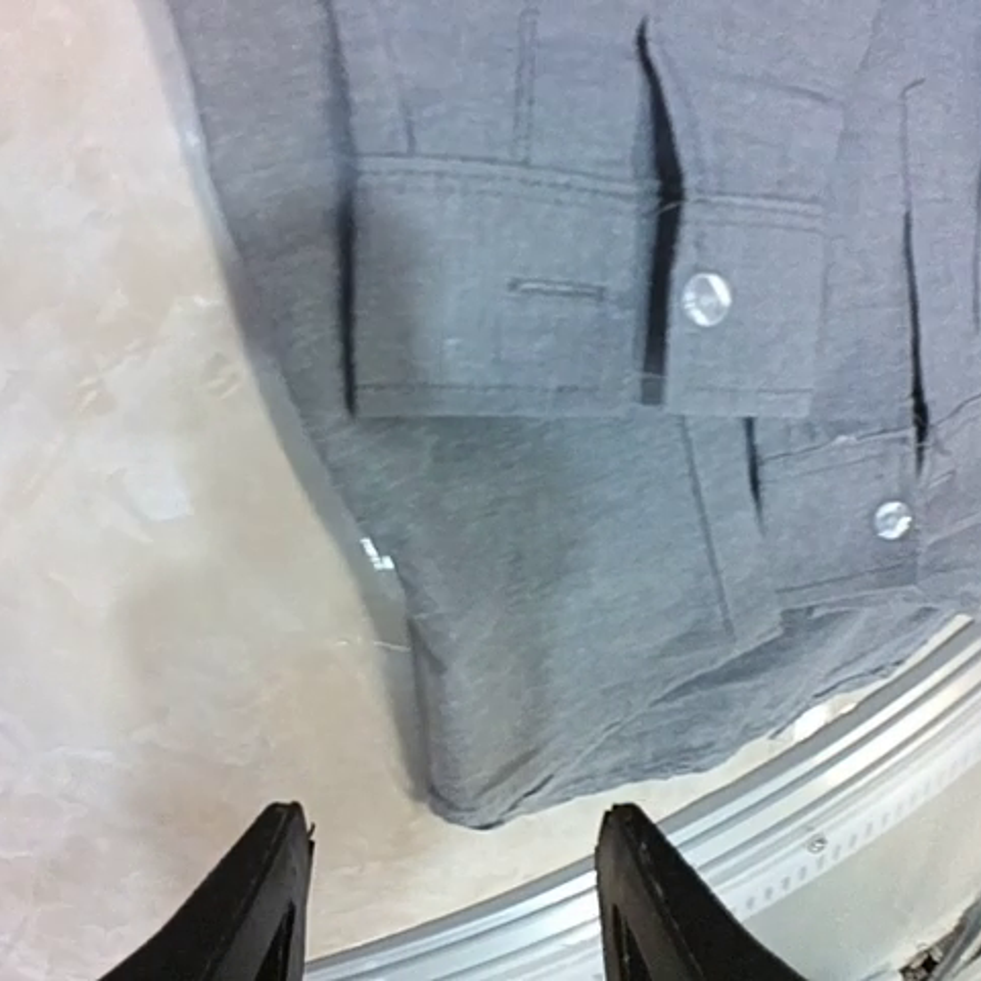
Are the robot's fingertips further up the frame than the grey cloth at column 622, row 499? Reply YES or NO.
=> NO.
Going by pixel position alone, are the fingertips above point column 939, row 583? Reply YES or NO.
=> NO.
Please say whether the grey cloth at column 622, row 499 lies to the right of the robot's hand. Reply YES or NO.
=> YES.
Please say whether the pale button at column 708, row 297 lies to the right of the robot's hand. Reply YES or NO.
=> YES.
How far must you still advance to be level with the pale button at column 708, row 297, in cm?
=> Roughly 8.5 centimetres ahead of the tips.
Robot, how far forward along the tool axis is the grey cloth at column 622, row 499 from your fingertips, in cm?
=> 8.9 centimetres from the fingertips.
